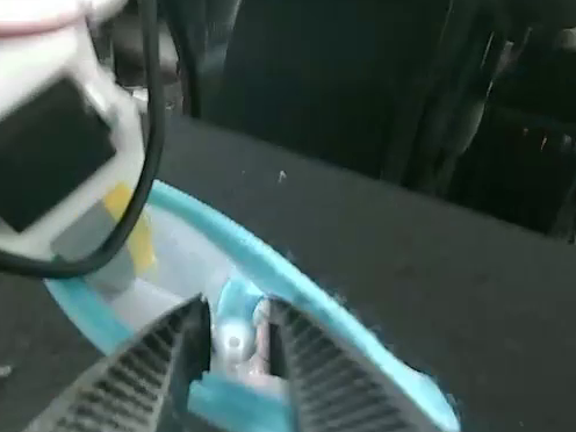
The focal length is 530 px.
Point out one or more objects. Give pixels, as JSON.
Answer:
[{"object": "blue-and-pink pen", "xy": [244, 337]}]

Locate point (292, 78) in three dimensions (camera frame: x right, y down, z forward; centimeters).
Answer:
(0.6, -19.6, 75.2)

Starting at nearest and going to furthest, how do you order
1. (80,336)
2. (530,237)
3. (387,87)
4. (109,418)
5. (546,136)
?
(109,418) < (80,336) < (530,237) < (387,87) < (546,136)

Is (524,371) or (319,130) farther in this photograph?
(319,130)

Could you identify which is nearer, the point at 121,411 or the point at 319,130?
the point at 121,411

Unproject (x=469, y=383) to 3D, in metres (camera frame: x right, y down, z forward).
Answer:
(0.104, 0.096, 0.309)

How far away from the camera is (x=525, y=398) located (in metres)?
0.305

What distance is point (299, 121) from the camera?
78.5 cm

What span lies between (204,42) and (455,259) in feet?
1.820

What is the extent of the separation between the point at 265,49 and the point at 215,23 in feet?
0.305

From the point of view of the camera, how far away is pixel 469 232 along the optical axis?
0.431 metres

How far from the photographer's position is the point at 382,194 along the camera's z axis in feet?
1.536

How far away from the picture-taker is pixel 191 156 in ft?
1.633

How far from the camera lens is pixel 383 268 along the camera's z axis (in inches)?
15.18

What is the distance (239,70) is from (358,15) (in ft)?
0.633

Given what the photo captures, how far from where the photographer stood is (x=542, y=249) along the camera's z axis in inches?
16.58

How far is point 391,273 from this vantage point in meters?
0.383

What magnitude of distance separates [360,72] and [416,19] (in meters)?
0.097
